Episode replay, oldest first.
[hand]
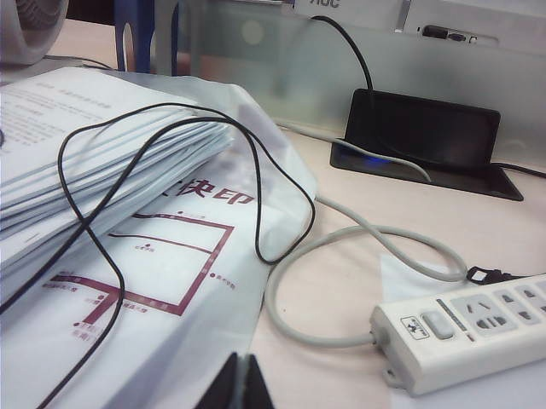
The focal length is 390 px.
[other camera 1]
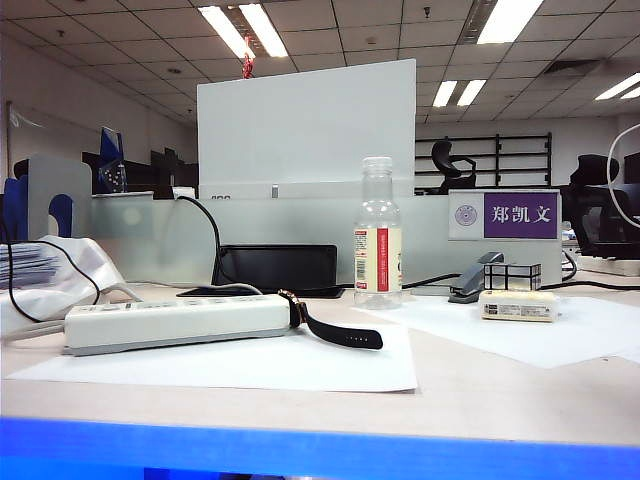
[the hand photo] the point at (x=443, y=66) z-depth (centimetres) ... 59.1
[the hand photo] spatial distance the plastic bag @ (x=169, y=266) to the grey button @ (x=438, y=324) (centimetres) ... 19.3
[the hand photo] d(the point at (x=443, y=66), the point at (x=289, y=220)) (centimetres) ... 40.0
